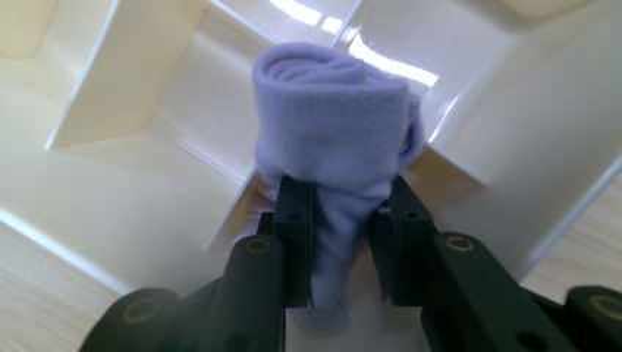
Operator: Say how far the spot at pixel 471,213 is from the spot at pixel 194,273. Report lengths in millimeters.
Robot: Approximately 78 mm.
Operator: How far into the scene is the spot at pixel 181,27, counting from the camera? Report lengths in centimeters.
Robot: Approximately 12 cm.
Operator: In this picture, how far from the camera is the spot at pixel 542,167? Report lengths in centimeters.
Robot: Approximately 7 cm.
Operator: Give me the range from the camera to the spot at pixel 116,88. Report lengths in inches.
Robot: Approximately 4 in.
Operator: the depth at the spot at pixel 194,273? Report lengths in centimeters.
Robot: Approximately 9 cm.
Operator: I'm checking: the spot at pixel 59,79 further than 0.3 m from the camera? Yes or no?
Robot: No.
